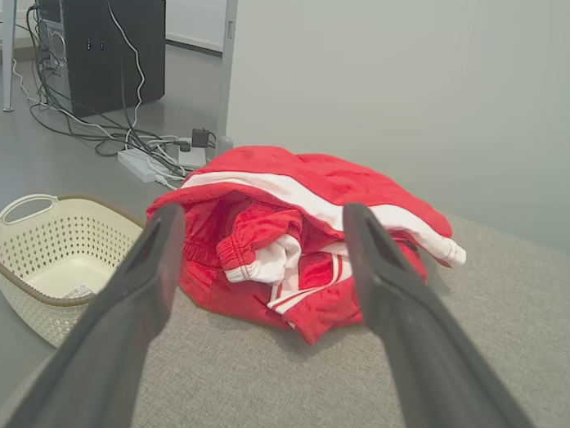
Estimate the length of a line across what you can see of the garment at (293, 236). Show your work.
Physical span ≈ 21.1 cm
Endpoints: (189, 297), (391, 180)
Apparent span = √((391 − 189)² + (297 − 180)²) = 233 px
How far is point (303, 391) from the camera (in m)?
0.25
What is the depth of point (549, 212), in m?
0.71
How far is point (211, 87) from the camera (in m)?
2.24
